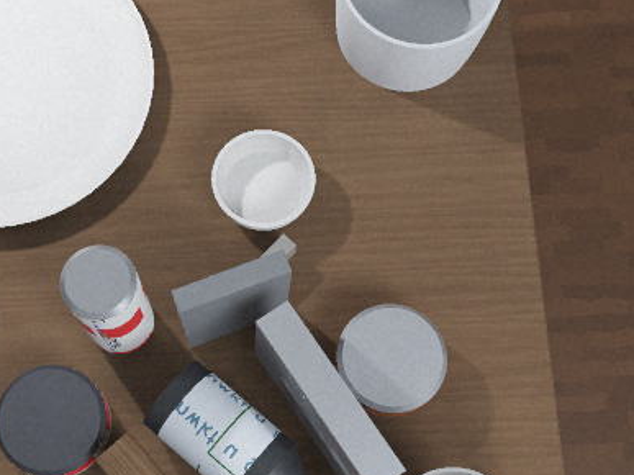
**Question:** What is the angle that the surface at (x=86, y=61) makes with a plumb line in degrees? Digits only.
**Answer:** 90

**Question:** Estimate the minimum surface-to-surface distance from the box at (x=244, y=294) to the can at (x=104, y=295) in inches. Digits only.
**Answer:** 0.9

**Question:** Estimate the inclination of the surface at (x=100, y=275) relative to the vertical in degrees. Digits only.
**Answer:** 90

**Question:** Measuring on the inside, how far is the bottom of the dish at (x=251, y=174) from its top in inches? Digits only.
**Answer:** 0.9

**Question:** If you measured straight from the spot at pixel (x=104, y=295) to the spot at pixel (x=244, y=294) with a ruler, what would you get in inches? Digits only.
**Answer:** 3.9

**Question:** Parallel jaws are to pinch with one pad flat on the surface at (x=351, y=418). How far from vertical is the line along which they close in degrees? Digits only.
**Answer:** 0

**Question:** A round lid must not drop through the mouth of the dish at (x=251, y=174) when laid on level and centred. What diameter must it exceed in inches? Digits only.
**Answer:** 3.0

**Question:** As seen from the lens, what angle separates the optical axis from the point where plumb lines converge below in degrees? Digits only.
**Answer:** 17

